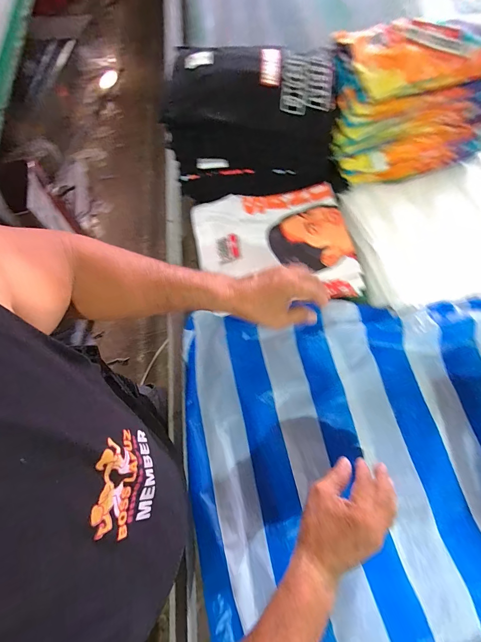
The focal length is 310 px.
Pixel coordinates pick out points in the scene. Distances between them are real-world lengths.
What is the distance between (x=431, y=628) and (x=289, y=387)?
337 millimetres

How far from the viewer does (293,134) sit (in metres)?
0.538

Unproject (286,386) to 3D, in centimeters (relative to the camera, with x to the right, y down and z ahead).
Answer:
(7.6, 10.9, 50.5)

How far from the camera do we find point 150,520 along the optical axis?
0.913ft

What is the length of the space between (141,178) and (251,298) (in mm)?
1701

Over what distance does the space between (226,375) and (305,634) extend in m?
0.313

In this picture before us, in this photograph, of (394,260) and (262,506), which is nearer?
(262,506)

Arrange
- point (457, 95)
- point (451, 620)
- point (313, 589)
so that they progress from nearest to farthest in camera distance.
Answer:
point (313, 589) < point (451, 620) < point (457, 95)

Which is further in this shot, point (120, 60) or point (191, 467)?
point (120, 60)

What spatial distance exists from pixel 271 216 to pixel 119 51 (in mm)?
2388

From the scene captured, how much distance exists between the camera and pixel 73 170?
1762 millimetres

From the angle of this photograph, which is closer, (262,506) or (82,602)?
(82,602)

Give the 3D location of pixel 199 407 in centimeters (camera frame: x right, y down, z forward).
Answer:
(-6.6, 13.9, 49.0)

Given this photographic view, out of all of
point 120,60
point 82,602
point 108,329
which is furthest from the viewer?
point 120,60

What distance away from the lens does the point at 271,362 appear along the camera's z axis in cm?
52.2

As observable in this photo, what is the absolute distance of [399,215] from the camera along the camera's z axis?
0.616 metres

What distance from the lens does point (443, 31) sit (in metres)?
0.520

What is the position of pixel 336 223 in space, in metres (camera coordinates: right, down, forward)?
(0.180, -0.184, 0.575)

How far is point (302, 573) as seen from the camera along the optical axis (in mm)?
325

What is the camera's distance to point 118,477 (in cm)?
24.0

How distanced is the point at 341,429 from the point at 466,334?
0.254 meters

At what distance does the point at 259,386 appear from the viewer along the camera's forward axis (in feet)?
1.660

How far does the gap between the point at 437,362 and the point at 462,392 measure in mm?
57
